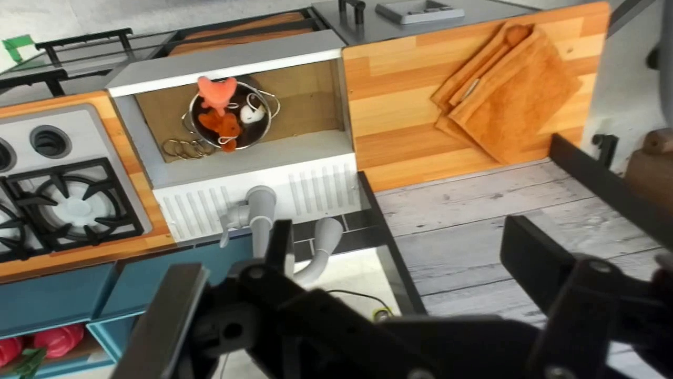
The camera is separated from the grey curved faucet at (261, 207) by 58 centimetres.
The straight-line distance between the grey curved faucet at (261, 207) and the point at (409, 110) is 27 centimetres.
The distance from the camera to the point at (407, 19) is 60 centimetres.
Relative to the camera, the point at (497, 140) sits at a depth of 62 centimetres.
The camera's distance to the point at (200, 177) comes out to 61 centimetres.
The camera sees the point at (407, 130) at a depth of 61 centimetres.
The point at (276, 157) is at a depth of 63 centimetres.
